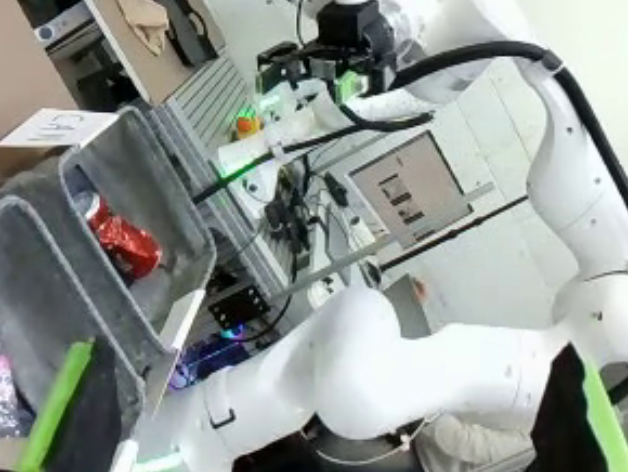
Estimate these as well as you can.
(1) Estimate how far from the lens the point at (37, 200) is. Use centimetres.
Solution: 66.9 cm
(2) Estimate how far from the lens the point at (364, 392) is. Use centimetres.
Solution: 88.0 cm
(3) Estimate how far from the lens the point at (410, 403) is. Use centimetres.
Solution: 88.8 cm
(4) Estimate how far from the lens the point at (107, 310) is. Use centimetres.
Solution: 68.4 cm
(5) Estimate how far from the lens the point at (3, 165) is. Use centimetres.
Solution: 79.1 cm
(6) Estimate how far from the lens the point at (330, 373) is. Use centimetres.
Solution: 89.5 cm
